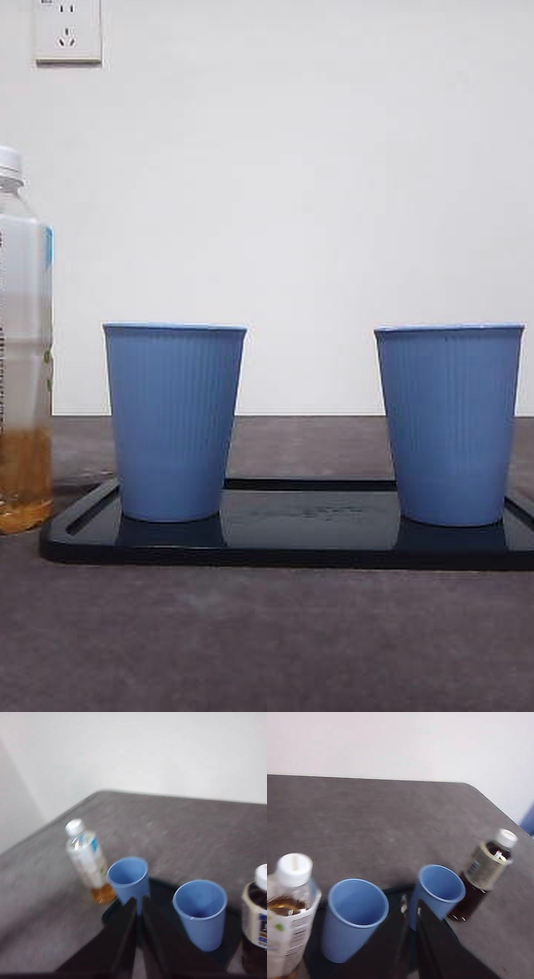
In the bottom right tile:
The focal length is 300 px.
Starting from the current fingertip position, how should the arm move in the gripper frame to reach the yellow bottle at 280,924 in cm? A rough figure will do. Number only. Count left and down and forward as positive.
+13, +12, +15
